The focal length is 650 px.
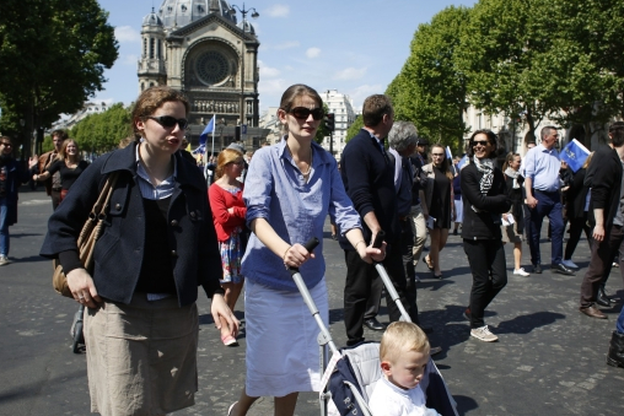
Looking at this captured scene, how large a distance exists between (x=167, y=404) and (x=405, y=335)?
1.20 meters

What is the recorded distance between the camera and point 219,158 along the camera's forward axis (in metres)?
6.80

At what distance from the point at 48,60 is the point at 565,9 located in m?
26.3

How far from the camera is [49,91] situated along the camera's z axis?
45415mm

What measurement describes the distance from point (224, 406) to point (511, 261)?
7.94 meters

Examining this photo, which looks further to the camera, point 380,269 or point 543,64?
point 543,64

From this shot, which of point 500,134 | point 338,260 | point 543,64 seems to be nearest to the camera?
point 338,260

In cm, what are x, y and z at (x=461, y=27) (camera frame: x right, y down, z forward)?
(1076, -1301, 4656)

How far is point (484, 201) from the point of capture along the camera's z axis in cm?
604

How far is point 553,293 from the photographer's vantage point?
27.8ft

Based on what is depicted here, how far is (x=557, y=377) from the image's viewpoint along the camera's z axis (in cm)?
526

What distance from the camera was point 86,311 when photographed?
312 centimetres

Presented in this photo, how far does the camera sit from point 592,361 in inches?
223

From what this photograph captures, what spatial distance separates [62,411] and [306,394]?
1.74 meters

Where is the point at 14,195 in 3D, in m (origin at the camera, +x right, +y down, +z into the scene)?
(-5.06, -0.21, 11.13)

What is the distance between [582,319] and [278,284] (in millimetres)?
4818

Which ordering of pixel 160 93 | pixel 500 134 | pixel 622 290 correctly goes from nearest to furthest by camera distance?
pixel 160 93 → pixel 622 290 → pixel 500 134

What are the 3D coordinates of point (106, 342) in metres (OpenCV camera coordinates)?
(-0.95, 0.63, 3.02)

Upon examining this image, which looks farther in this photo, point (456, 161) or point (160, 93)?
point (456, 161)

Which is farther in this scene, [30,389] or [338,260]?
[338,260]

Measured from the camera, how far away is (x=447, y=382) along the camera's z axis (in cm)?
512

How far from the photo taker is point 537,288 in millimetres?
8797

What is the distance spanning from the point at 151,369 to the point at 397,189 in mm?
3657
